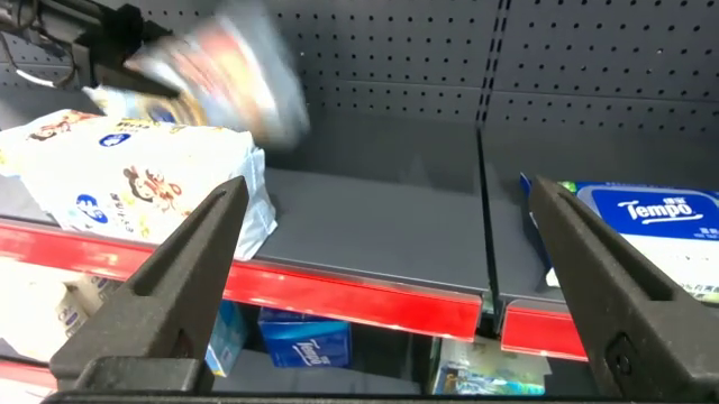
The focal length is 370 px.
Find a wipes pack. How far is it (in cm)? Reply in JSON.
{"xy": [118, 174], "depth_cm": 29.1}
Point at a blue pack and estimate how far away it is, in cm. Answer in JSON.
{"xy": [306, 338], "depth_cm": 57.9}
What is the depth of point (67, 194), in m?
0.319
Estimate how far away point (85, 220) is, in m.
0.335
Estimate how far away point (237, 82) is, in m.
0.372
